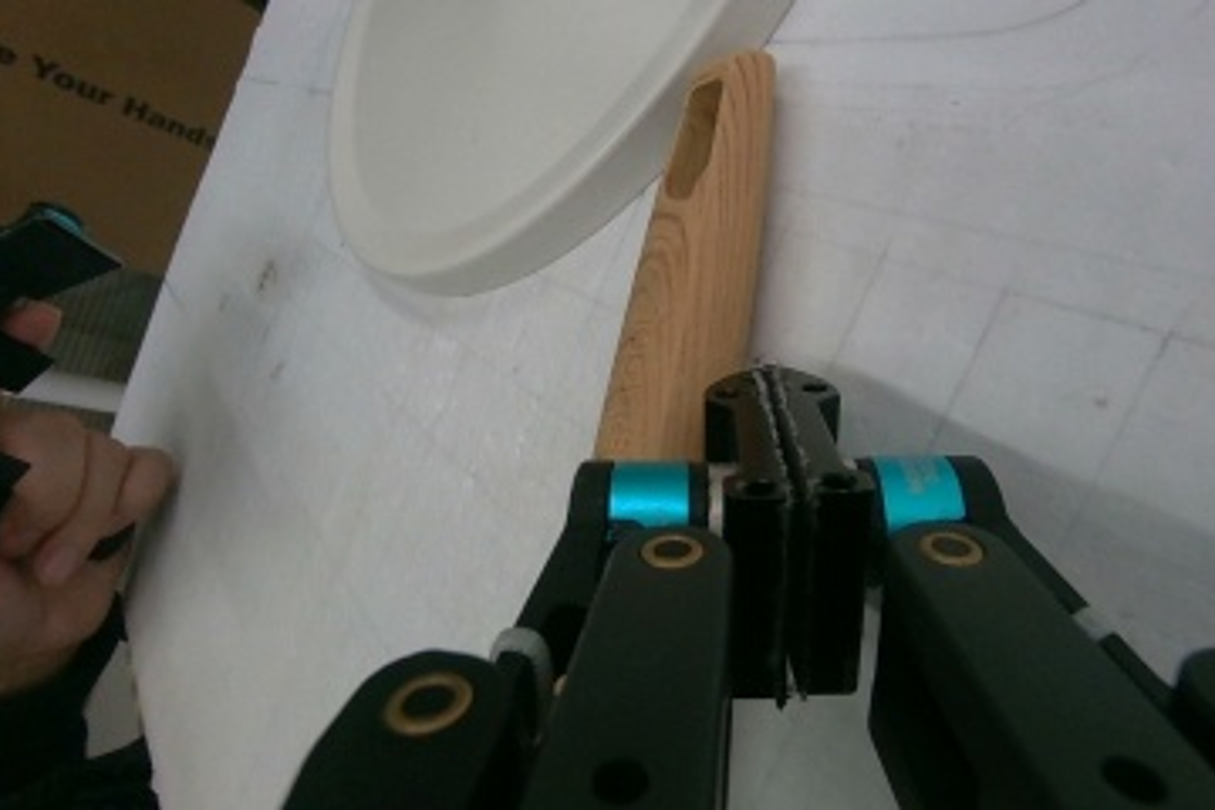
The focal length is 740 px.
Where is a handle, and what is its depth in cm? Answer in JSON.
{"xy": [686, 329], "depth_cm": 10.3}
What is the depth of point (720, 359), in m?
0.107
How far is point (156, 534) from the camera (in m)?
0.319
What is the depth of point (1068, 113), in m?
0.093
